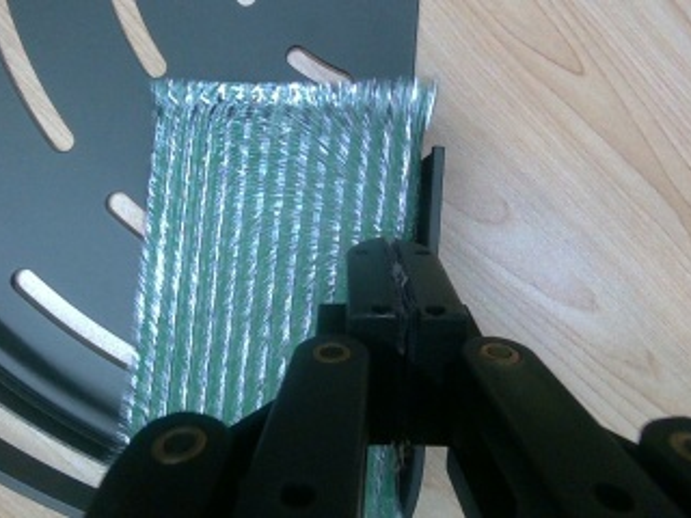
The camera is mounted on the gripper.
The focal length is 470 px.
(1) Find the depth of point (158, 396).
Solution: 6.3 in.
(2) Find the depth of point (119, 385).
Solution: 6.3 in.
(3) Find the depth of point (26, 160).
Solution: 6.1 in.
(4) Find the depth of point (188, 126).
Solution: 6.3 in.
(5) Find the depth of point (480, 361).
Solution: 2.8 in.
